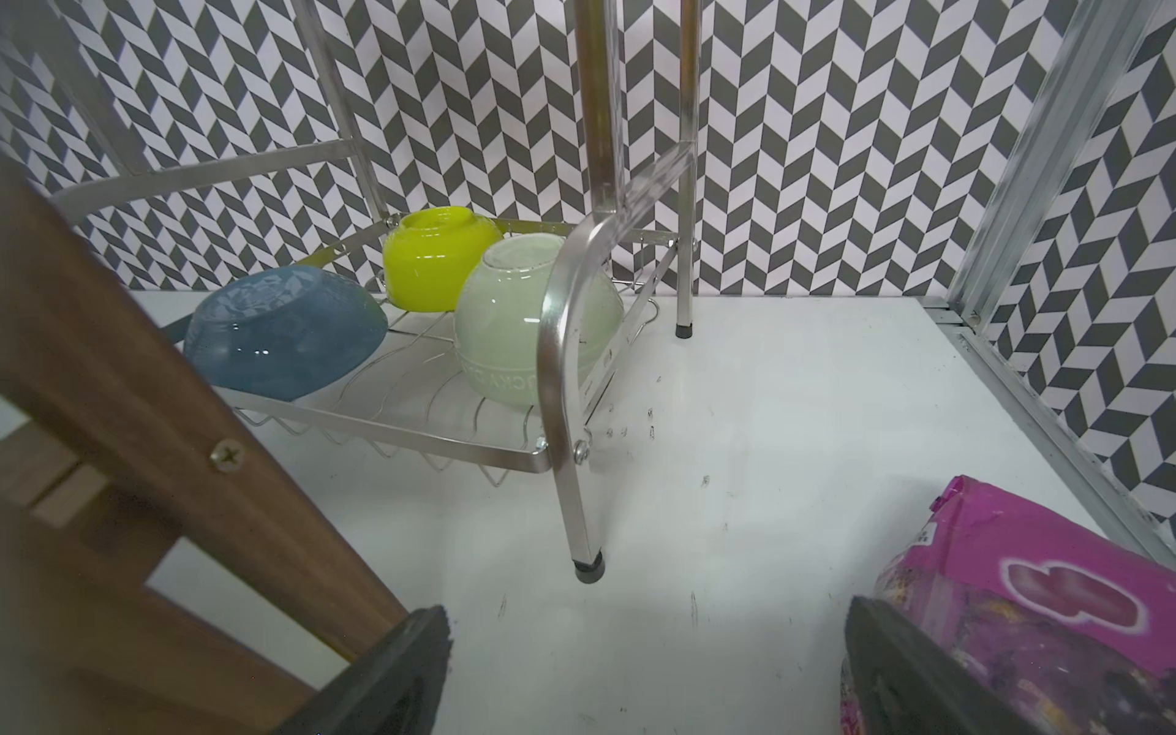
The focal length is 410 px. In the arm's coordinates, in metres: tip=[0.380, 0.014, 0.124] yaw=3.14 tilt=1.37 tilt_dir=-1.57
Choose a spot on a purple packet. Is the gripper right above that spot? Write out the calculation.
Purple packet: pixel (1017, 604)
Where the gripper would land: below the picture
Offset right in the picture: about 0.143 m
Offset up in the picture: about 0.029 m
Picture right, in the arm's axes = (cos(yaw), sin(yaw)) = (cos(3.14), sin(3.14)) = (-1.000, 0.002)
Picture up, in the arm's axes = (-sin(yaw), cos(yaw)) = (-0.002, -1.000)
Move = offset right * picture right + offset up * picture up = 0.143 * (-1.000, 0.002) + 0.029 * (-0.002, -1.000) = (-0.143, -0.029) m
New position = tip + move = (0.380, 0.014) + (-0.143, -0.029) = (0.237, -0.015) m
Length of the move = sqrt((-0.143)^2 + (-0.029)^2) = 0.146 m
Lined up (within 0.02 m)? 0.146 >= 0.02, so no
